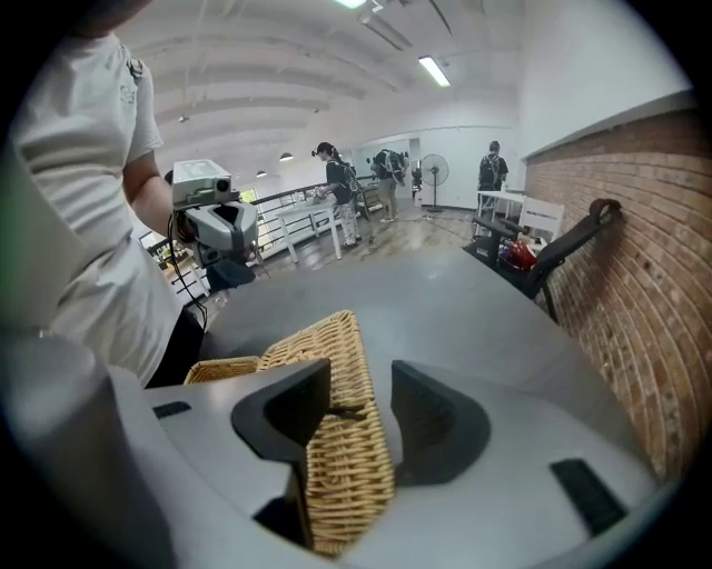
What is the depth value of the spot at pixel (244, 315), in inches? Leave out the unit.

15.2

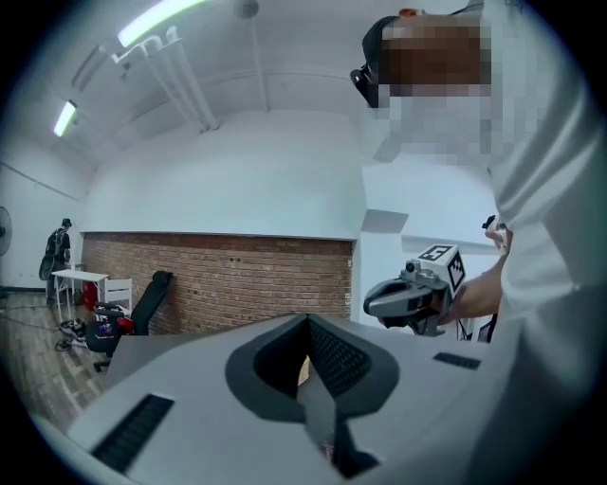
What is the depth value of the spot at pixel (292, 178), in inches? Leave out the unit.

49.8

